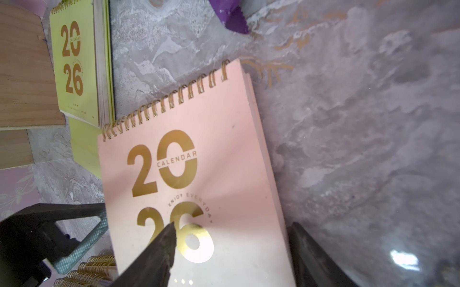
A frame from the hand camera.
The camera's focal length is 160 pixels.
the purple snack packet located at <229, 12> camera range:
8.1 cm
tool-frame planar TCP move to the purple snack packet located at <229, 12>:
left 0.1 cm; up 10.5 cm
